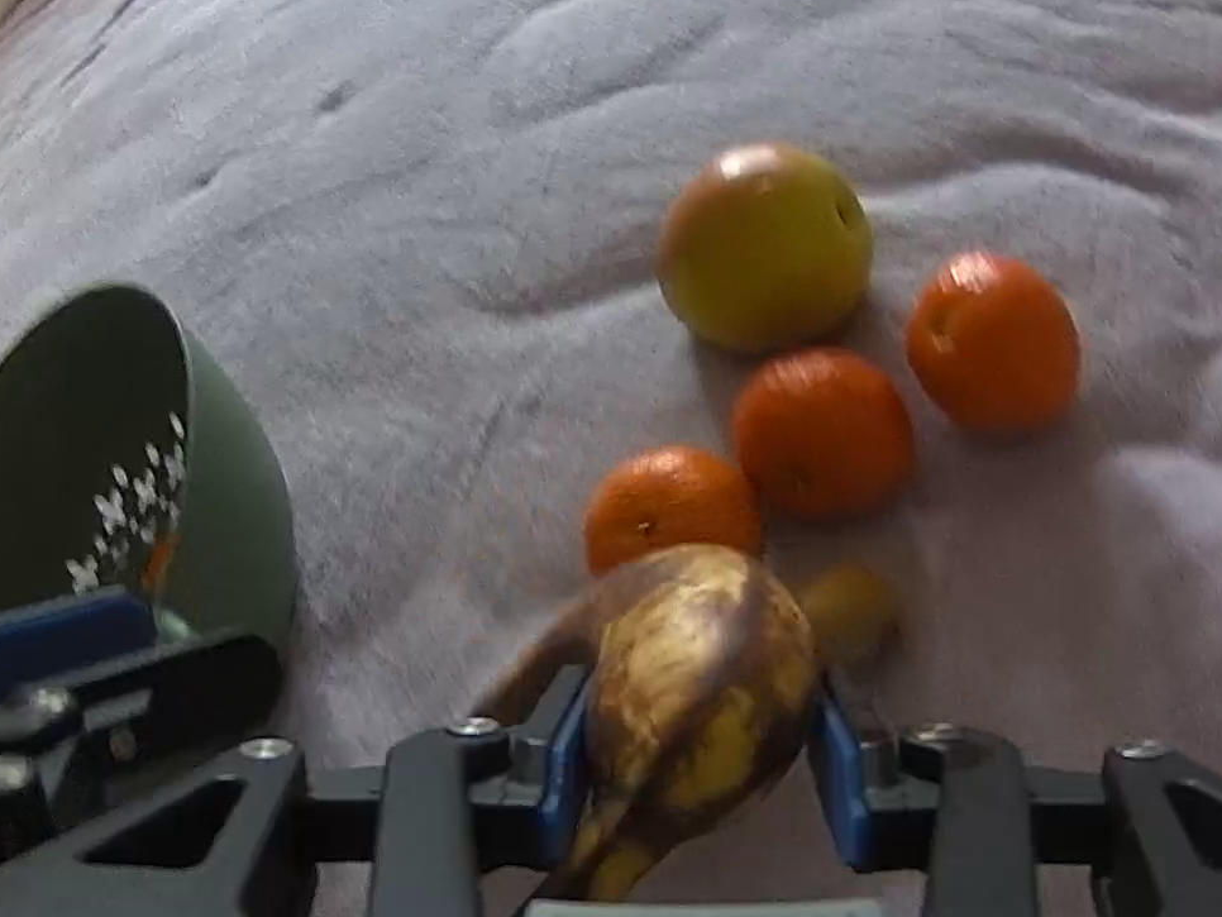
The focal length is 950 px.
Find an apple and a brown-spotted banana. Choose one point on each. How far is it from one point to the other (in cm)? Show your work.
Apple: pixel (764, 243), depth ≈ 26.5 cm
Brown-spotted banana: pixel (696, 688), depth ≈ 11.7 cm
Offset in the image plane ≈ 9.3 cm
Depth offset = 26.5 - 11.7 = 14.8 cm
Distance = sqrt(offset in the image plane^2 + depth offset^2) = sqrt(9.3^2 + 14.8^2) = 17.5 cm
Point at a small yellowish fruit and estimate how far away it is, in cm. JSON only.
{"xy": [853, 610], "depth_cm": 22.9}
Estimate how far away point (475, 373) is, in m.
0.34
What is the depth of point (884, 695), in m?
0.23
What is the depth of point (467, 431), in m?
0.32
